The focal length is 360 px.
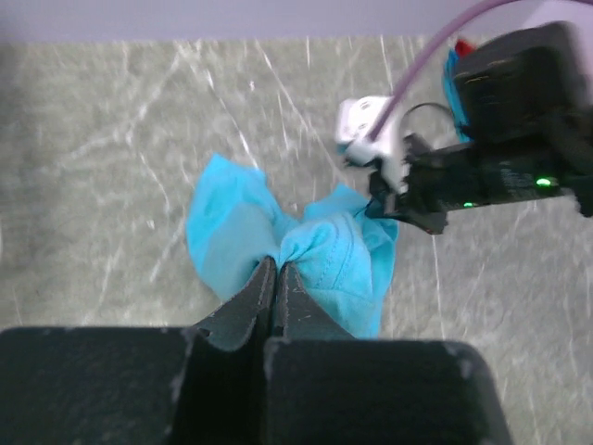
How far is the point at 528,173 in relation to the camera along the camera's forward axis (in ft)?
0.831

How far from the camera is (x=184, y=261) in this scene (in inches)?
16.19

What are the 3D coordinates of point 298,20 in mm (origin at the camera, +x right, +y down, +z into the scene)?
(6, -320, 565)

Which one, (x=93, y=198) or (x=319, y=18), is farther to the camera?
(x=319, y=18)

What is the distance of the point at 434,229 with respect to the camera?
344mm

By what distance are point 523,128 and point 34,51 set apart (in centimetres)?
54.7

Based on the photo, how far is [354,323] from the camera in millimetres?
150

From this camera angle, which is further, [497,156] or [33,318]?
[33,318]

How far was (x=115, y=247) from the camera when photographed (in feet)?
1.296

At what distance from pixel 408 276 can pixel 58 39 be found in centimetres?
55.2

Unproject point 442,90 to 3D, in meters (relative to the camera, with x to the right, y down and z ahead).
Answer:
(0.265, -0.242, 0.648)

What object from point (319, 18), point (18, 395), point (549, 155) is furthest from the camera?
point (319, 18)

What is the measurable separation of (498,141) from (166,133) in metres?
0.377

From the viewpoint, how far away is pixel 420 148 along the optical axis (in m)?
0.335

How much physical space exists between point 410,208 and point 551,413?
39.0cm

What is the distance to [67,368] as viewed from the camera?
0.104 ft

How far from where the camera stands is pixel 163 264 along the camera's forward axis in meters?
0.403

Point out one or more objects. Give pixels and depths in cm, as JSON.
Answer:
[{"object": "cloth", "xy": [324, 268], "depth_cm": 14.5}]
